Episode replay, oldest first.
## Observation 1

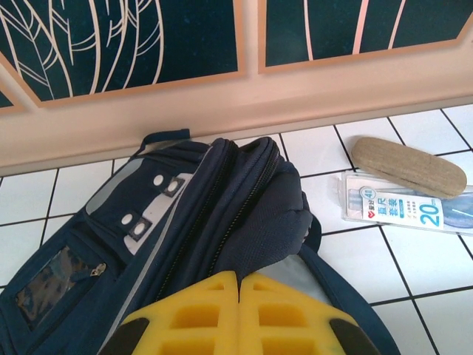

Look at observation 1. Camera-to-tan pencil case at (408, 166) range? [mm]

422

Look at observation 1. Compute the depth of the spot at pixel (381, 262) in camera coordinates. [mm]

389

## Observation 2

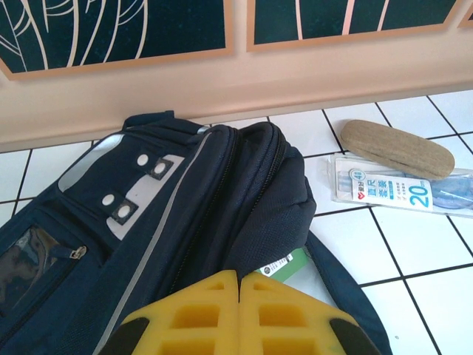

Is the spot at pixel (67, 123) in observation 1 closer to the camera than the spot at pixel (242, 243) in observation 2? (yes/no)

No

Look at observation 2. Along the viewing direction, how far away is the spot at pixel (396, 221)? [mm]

395

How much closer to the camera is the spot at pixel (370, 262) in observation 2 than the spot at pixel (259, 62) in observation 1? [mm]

80

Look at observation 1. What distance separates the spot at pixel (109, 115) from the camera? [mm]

485

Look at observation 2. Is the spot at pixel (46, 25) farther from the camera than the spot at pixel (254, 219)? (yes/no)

Yes

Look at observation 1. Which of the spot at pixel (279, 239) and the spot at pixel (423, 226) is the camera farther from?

spot at pixel (423, 226)

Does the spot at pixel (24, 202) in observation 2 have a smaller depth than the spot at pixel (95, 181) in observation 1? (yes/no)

Yes

